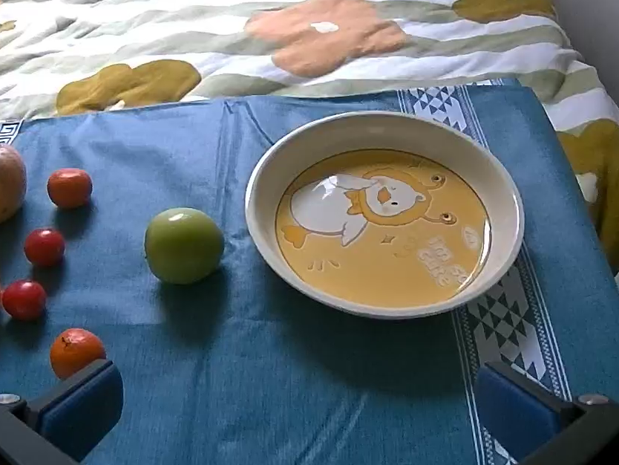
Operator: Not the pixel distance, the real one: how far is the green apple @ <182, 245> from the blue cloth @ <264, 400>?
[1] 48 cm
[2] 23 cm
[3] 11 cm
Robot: 3
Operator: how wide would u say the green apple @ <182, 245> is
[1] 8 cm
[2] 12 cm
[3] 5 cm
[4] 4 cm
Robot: 3
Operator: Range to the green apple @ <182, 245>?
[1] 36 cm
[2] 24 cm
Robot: 1
